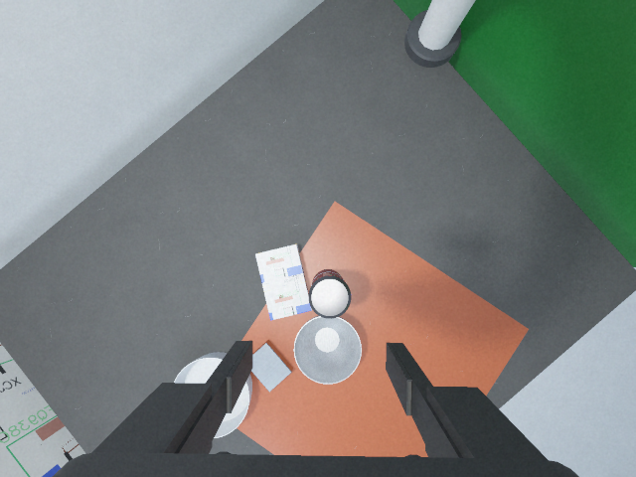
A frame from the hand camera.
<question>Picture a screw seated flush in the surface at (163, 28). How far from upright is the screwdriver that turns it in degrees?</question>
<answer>90</answer>
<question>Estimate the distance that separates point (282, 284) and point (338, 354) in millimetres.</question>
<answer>146</answer>
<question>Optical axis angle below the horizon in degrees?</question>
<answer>87</answer>
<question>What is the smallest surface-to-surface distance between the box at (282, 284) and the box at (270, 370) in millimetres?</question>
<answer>36</answer>
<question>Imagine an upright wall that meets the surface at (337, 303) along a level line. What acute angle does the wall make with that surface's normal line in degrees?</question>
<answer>0</answer>
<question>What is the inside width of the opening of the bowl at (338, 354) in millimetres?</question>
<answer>99</answer>
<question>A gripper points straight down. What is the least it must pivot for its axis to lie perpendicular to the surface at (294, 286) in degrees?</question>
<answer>0</answer>
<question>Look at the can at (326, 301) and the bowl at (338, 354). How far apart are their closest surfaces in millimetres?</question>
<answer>14</answer>
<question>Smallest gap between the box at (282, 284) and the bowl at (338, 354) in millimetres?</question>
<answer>13</answer>
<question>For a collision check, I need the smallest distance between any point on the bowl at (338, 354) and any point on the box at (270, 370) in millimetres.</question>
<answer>28</answer>
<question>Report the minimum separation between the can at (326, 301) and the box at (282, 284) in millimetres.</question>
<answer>7</answer>
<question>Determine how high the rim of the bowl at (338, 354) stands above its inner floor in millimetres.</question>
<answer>48</answer>
